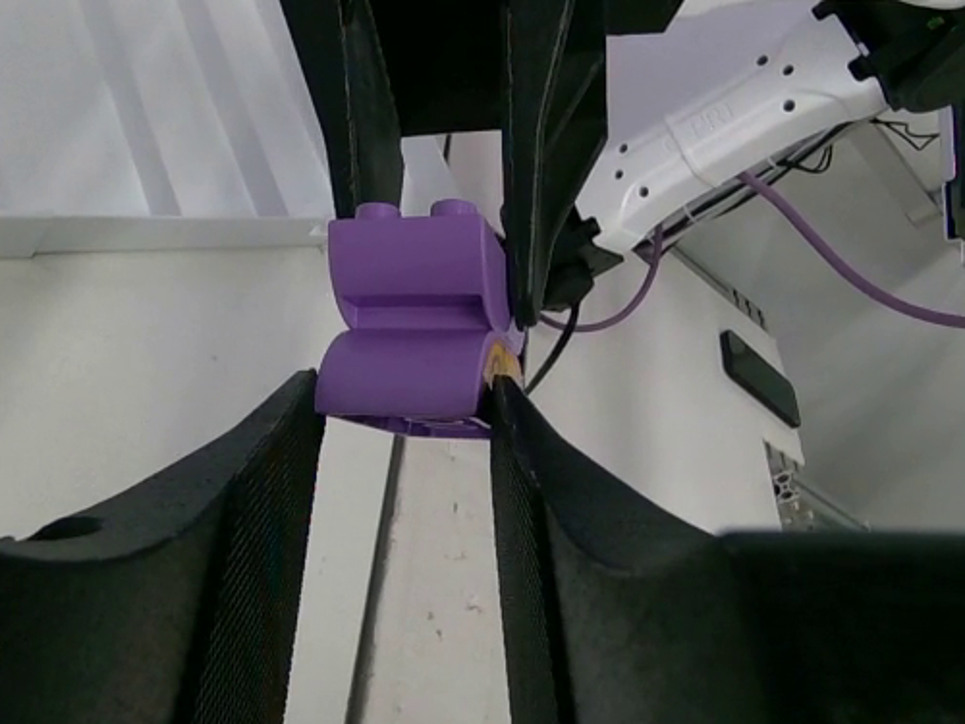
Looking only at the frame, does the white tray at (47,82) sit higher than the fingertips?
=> yes
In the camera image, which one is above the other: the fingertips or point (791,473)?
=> the fingertips
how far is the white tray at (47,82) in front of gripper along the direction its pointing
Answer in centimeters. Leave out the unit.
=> 32.3
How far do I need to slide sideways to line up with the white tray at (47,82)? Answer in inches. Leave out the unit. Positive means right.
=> -9.6
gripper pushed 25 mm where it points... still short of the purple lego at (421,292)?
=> no
